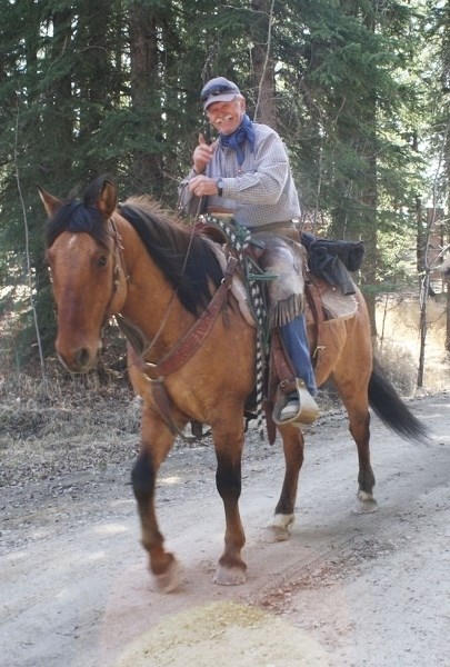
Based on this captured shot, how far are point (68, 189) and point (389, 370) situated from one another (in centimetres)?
753

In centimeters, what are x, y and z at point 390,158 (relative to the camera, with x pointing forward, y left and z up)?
(1334, -326, 345)

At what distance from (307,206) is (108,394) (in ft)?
15.1

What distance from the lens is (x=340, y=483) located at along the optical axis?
21.7ft

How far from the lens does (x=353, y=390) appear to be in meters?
5.99

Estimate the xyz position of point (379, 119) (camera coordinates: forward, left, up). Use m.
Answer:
(14.09, -3.22, 4.45)

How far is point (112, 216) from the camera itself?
376 cm

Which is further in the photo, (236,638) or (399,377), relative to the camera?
(399,377)

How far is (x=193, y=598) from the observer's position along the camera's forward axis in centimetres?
407

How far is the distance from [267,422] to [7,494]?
332 cm

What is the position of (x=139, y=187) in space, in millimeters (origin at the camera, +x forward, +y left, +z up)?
(11203, 1416, 2419)

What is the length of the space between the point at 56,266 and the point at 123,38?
9960 mm

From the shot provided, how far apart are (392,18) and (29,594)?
13.3 m

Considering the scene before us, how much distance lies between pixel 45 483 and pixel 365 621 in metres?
4.26

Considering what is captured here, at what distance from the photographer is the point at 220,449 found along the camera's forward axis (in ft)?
13.9

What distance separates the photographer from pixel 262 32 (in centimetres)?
1038

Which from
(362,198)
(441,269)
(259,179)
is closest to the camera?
(259,179)

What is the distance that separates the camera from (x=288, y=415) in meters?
4.38

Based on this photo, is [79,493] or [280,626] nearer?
[280,626]

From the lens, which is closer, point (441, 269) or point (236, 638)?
point (236, 638)

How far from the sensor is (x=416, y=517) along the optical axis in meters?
5.49

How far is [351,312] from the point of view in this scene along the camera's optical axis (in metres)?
5.28

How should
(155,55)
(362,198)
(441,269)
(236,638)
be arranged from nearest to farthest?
(236,638) < (441,269) < (155,55) < (362,198)
